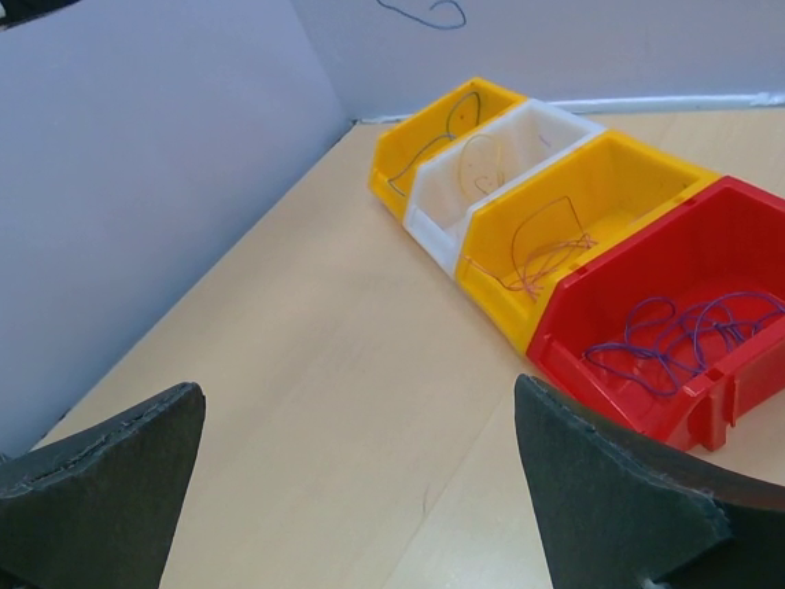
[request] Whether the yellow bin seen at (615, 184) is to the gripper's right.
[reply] Yes.
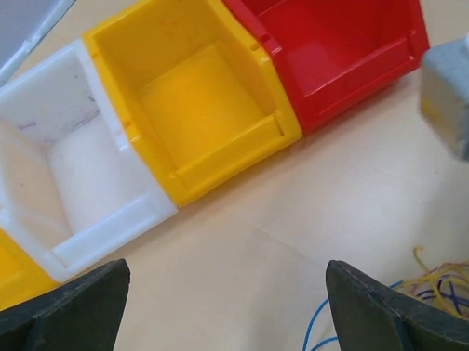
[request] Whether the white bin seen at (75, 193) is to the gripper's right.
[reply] No.
